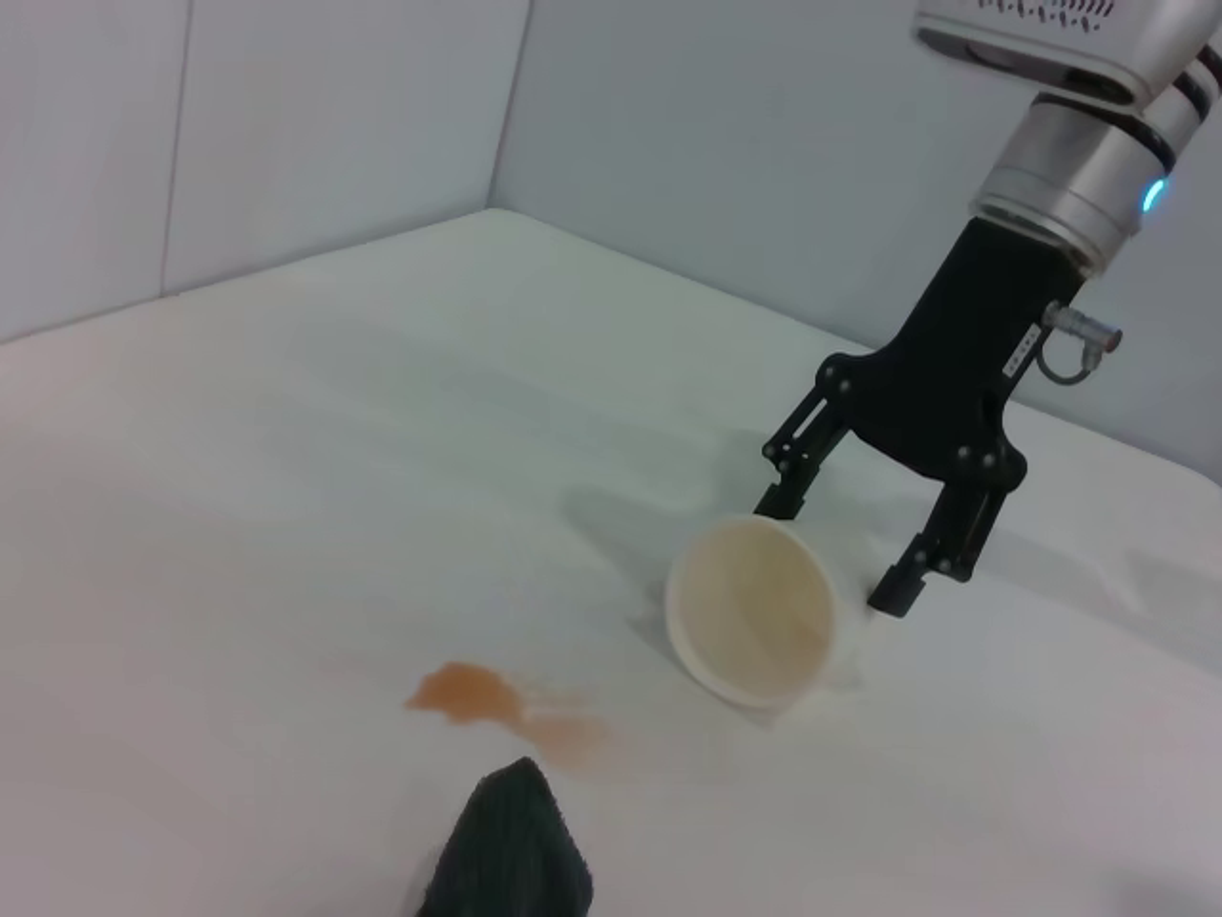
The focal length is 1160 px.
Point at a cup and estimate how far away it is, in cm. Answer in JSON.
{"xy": [766, 616], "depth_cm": 47.8}
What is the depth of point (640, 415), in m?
0.663
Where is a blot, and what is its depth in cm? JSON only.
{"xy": [468, 692], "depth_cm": 41.0}
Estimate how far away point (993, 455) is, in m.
0.464
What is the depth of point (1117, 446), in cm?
84.9
